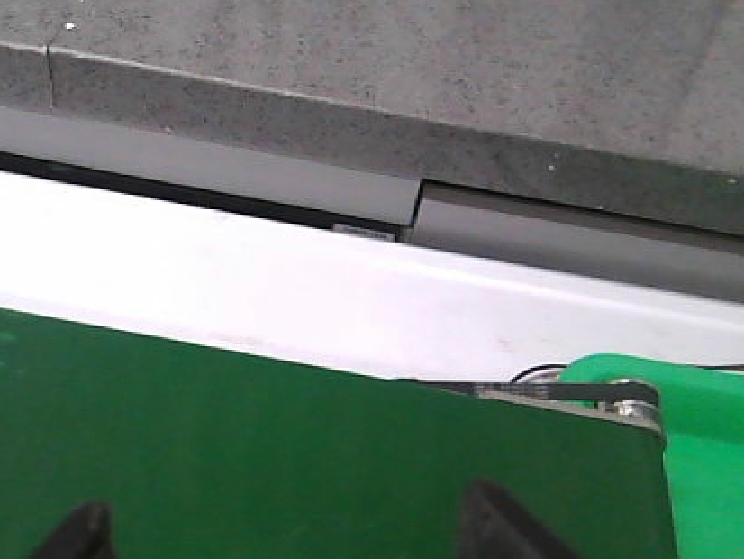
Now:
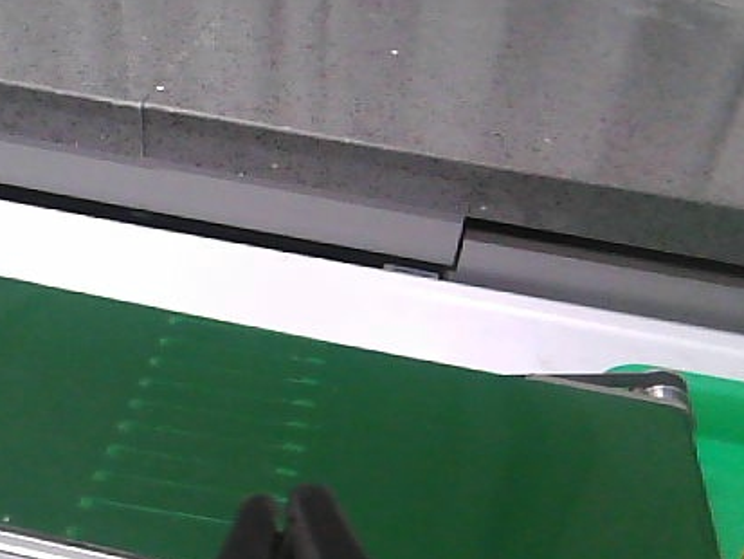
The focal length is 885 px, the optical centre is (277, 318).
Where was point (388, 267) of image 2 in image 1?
[336, 228]
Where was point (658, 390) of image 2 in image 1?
[627, 406]
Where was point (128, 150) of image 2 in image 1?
[36, 101]
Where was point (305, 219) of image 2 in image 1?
[243, 176]
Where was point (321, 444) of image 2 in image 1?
[242, 497]
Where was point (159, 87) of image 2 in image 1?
[68, 25]
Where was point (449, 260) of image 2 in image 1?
[406, 219]
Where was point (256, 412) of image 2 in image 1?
[168, 456]
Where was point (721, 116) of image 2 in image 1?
[713, 47]
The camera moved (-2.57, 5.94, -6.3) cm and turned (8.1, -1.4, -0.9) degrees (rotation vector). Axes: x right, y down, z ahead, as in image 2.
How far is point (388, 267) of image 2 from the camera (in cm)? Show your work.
In image 1: (336, 228)
Lens distortion: small
With the camera's turn undone = (336, 228) rotated by (-8.1, 1.4, 0.9) degrees = (358, 354)
Disparity in y = 354 - 267 = 87 px
Pixels from centre = 354 - 318 = 36 px
Depth = (focal length * move down - pixels from centre * move ahead) / disparity = (885 * 5.94 - 36 * (-6.3)) / 87 = (5256.9 - (-226.8)) / 87 = 5483.7 / 87 = 63.0 cm
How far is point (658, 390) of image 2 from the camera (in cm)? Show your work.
In image 1: (627, 406)
Lens distortion: small
With the camera's turn undone = (627, 406) rotated by (-8.1, 1.4, 0.9) degrees = (659, 543)
Disparity in y = 543 - 390 = 153 px
Pixels from centre = 543 - 318 = 225 px
Depth = (focal length * move down - pixels from centre * move ahead) / disparity = (885 * 5.94 - 225 * (-6.3)) / 153 = (5256.9 - (-1417.5)) / 153 = 6674.4 / 153 = 43.6 cm
